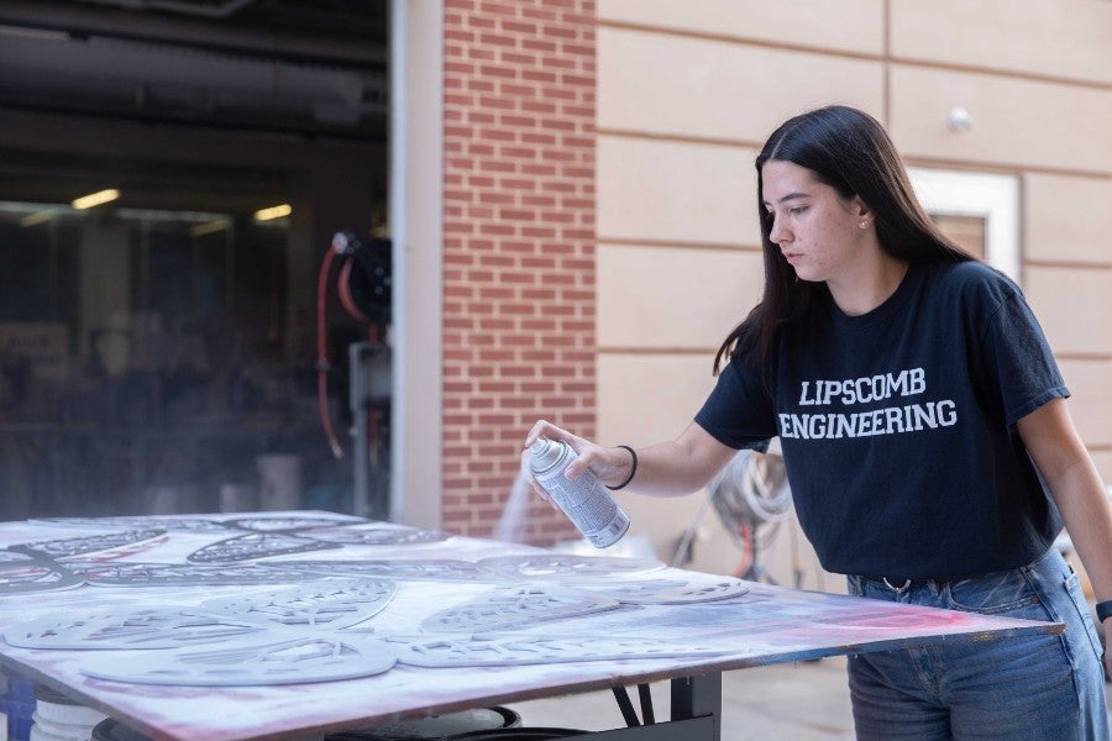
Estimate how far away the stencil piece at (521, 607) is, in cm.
250.0
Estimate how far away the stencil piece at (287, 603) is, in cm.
255.5
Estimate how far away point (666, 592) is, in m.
2.783
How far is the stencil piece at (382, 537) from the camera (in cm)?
376.6
